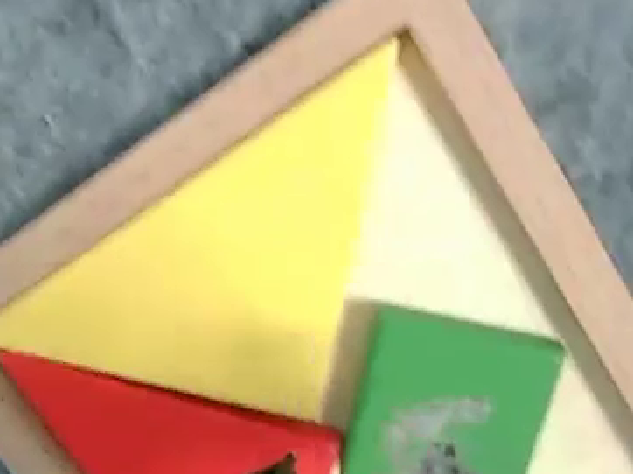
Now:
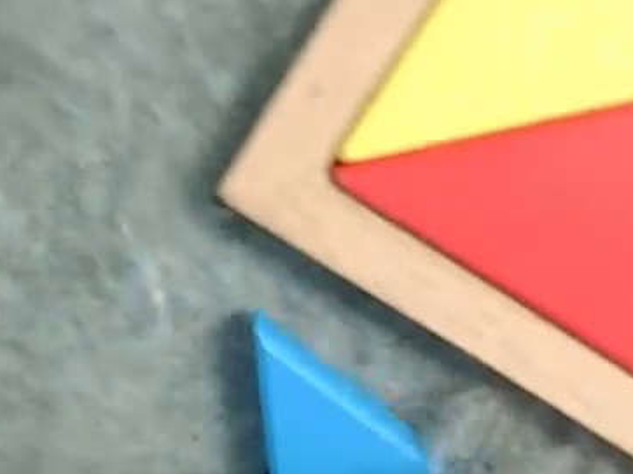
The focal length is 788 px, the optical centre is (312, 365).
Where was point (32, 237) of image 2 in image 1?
out of view
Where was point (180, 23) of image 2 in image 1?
out of view
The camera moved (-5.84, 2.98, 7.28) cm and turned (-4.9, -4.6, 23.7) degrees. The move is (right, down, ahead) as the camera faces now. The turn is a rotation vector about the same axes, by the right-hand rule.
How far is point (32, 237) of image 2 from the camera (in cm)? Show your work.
Same point in image 1: out of view, so can't triangulate
Depth by eye ≈ 9.9 cm
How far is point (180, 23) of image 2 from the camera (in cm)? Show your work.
Same point in image 1: out of view, so can't triangulate
Depth by eye ≈ 8.8 cm
